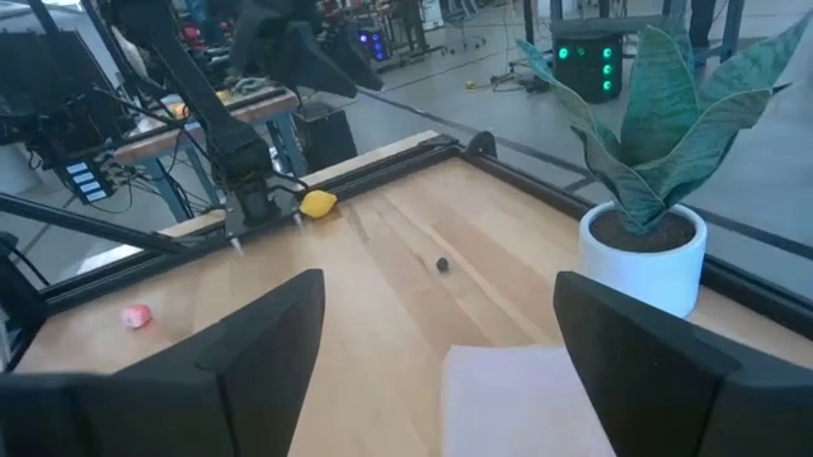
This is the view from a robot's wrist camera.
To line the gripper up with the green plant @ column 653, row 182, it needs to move 16.1 centimeters right.
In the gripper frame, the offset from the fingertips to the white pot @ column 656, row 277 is 18.1 centimeters right, 9.3 centimeters down and 19.2 centimeters forward.
